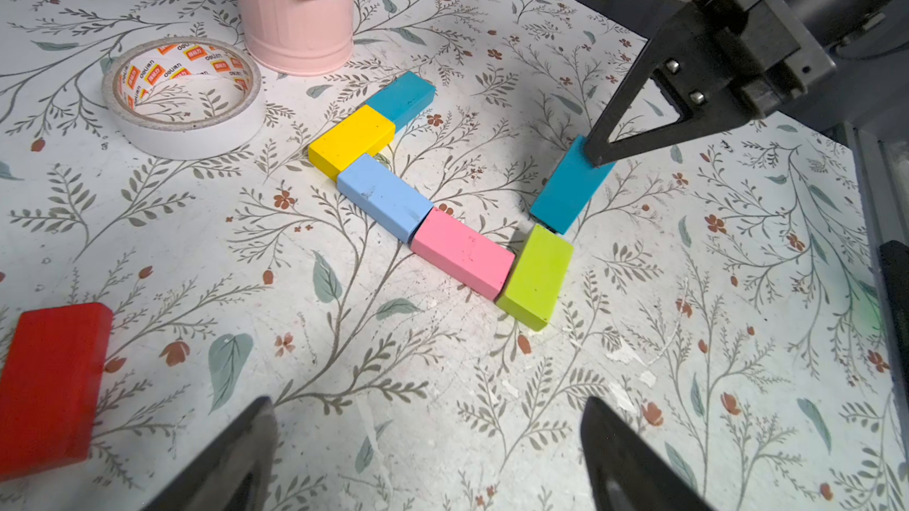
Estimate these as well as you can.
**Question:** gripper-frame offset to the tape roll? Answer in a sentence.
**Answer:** That's 18.2 cm to the left, 4.2 cm up and 22.1 cm forward.

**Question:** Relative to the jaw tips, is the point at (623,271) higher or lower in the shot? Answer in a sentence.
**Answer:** The point at (623,271) is higher in the shot.

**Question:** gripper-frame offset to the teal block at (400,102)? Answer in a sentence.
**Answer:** That's 2.1 cm to the left, 2.7 cm up and 23.4 cm forward.

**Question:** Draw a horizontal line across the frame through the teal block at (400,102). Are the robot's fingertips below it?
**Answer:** Yes.

